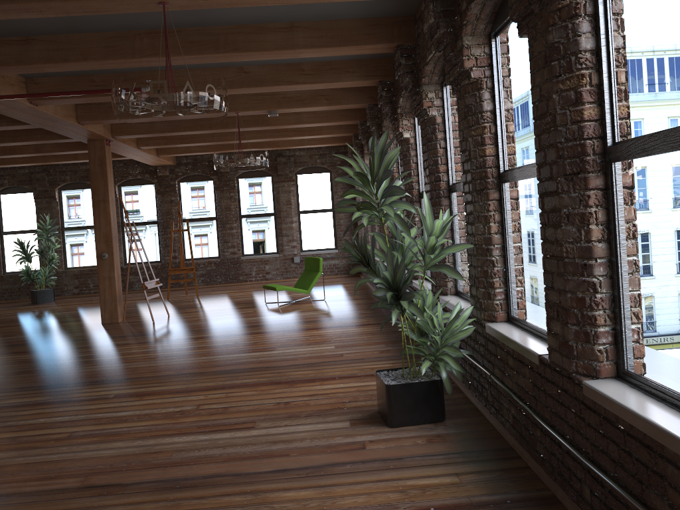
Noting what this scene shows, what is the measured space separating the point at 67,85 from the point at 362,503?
596 cm

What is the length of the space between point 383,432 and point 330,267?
35.6 feet

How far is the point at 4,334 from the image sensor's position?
9530 millimetres

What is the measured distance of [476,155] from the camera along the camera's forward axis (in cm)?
417

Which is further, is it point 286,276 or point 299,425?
point 286,276

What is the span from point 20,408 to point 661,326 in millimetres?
5207

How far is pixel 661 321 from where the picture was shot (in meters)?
2.32

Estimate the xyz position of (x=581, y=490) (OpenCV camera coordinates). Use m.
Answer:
(1.14, 1.24, 2.77)

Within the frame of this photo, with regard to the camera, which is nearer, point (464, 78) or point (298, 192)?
point (464, 78)

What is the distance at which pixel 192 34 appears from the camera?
18.2 ft

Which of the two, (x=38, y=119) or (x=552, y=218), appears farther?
(x=38, y=119)

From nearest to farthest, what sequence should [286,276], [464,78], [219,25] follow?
[464,78]
[219,25]
[286,276]

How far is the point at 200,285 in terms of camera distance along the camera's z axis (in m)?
14.7

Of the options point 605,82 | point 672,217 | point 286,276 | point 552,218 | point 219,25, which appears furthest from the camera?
point 286,276

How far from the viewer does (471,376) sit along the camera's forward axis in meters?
4.63

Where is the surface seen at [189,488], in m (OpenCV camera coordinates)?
(-0.87, 1.51, 3.40)

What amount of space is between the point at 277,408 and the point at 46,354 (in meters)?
4.42

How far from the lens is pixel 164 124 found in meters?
4.59

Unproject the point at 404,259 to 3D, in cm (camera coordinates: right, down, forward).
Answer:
(45, 22, 407)

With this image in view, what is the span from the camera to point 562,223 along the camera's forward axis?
2.77 metres

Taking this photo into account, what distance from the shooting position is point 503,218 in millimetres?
4084

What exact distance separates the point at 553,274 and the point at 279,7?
3.54 metres

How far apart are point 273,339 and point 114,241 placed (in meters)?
3.97
